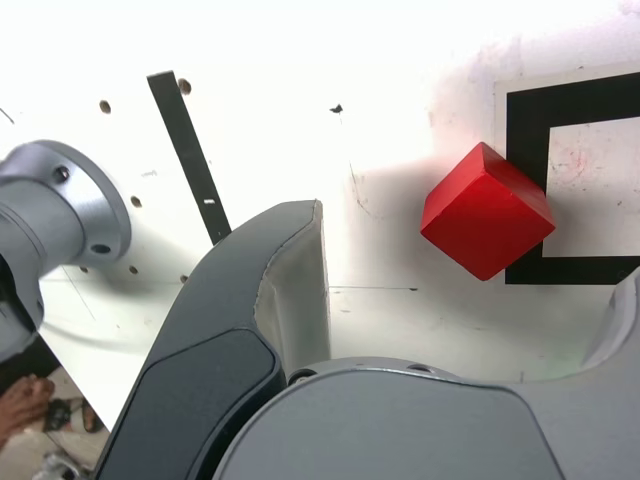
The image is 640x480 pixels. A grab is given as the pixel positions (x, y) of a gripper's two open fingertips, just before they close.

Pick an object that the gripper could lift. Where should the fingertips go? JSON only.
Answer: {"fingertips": [[396, 203], [581, 204]]}

